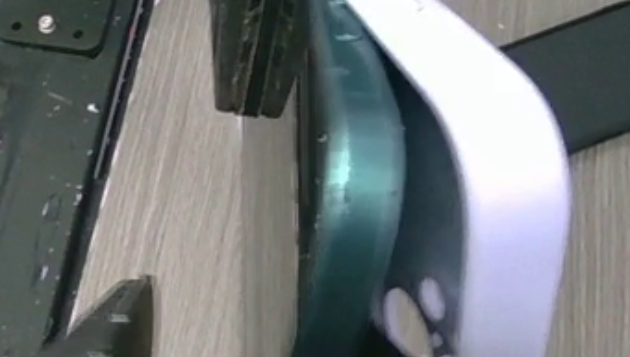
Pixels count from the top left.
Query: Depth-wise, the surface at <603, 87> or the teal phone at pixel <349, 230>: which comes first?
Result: The teal phone at pixel <349, 230>, I think.
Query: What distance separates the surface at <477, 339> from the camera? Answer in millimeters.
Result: The depth is 97 mm.
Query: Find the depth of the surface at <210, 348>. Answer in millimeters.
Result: 433 mm or so.
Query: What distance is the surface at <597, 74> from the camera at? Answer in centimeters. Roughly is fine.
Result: Estimated at 49 cm.
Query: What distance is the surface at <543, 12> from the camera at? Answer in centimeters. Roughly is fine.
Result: Estimated at 52 cm.
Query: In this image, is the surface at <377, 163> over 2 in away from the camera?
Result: yes
